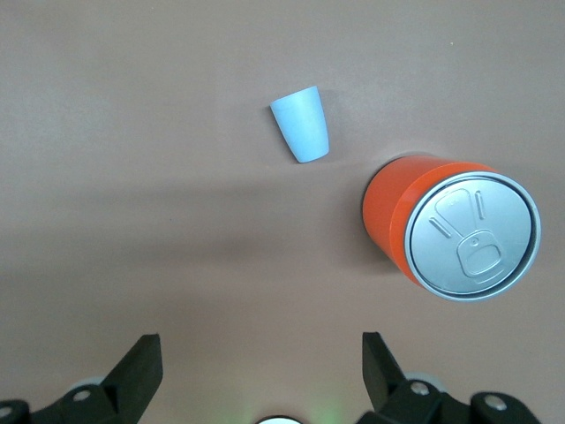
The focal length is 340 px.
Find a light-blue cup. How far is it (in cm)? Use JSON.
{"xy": [298, 112], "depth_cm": 50.9}
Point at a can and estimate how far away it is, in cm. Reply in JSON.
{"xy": [455, 224], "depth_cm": 39.9}
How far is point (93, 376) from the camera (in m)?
0.71
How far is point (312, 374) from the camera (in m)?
0.69
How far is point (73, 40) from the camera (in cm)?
55.9
